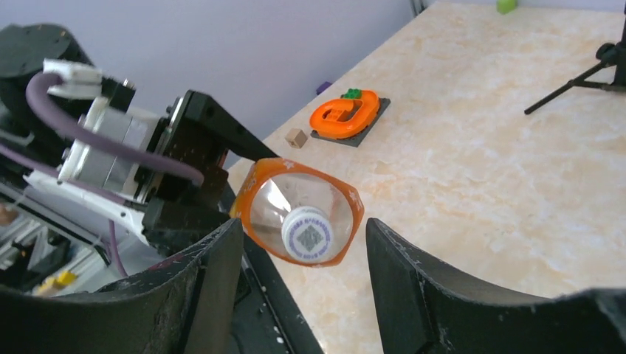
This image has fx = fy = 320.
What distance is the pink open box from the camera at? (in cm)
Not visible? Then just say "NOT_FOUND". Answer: NOT_FOUND
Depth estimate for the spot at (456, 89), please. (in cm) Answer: 58.2 cm.
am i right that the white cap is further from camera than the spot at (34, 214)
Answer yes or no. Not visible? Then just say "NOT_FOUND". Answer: No.
